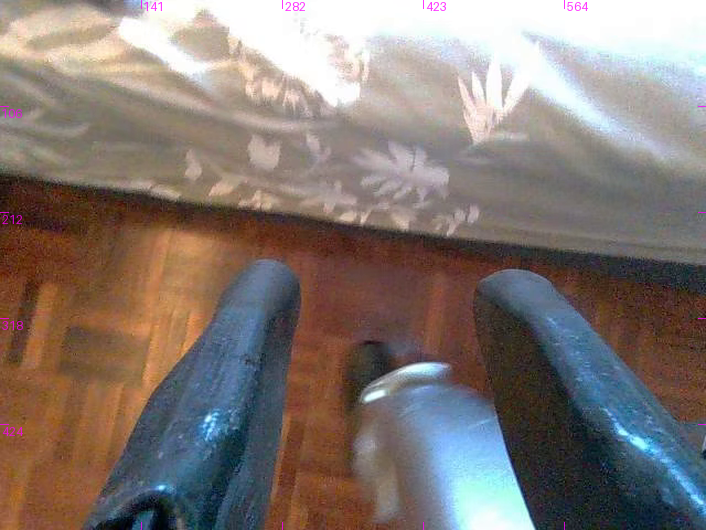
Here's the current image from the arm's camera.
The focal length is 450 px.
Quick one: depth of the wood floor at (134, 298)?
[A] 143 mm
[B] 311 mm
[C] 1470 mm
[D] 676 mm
D
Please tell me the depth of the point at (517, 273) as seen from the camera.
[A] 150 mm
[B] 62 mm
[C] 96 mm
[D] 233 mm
C
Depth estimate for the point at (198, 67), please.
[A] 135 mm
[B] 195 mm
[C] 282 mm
C
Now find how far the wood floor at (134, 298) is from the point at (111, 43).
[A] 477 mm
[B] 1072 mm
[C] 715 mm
A
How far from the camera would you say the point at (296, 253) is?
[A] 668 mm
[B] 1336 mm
A
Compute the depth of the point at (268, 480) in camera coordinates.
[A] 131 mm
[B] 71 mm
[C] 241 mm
B
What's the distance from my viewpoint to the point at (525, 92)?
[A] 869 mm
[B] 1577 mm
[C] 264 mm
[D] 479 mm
C
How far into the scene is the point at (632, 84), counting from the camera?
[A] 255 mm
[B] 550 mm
A
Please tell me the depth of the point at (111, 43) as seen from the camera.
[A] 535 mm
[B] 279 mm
B
